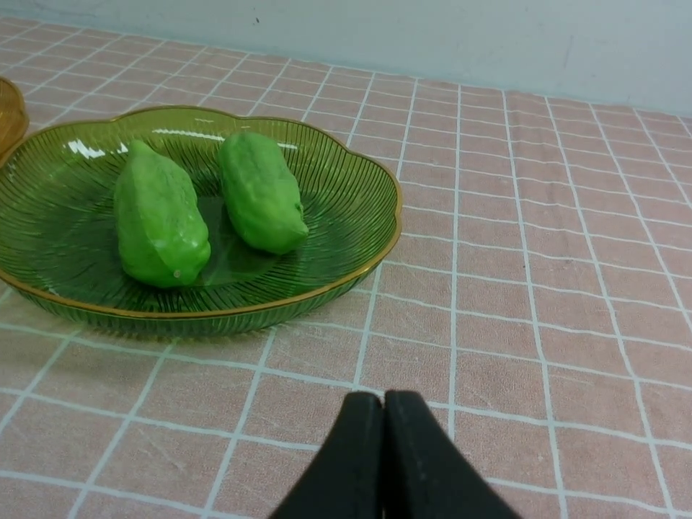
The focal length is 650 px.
Need the closer of the spot at pixel (251, 286) and the spot at pixel (202, 409) to the camera.
Answer: the spot at pixel (202, 409)
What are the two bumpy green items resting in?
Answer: They are resting in the green dish with the gold rim.
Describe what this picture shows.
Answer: Two bumpy green fruits or vegetables sit in a green dish with a gold rim on a pinkish tablecloth with a pale grid pattern, with the dark tips of a gripper at the bottom and part of an amber dish at the left edge.
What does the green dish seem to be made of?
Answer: It seems to be made of ribbed, see-through green glass or plastic.
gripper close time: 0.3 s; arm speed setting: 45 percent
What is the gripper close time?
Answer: The gripper close time is 0.3 s.
Estimate, in the real 3D scene, the distance from the spot at pixel (167, 194) to the green plate near (29, 215).
Answer: 0.094 meters
which one closer to camera, the green plate near (29, 215) or the spot at pixel (155, 463)?
Answer: the spot at pixel (155, 463)
